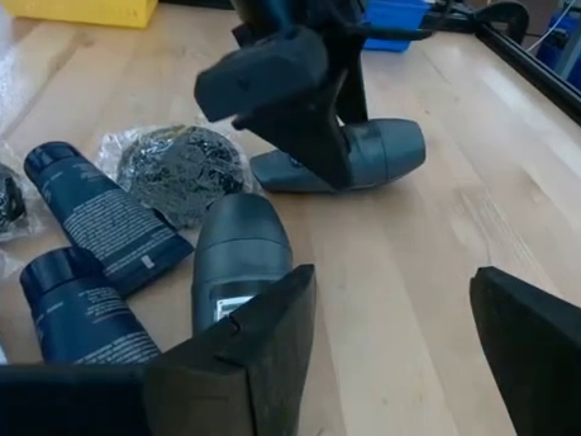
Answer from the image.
What is the lateral distance, with direction, from the gripper tips to the grey bottle at x=237, y=252 in cm? No need to be exact. Answer: 6 centimeters left
3 centimeters forward along the gripper axis — would that still leave it short of the grey bottle at x=237, y=252? Answer: yes
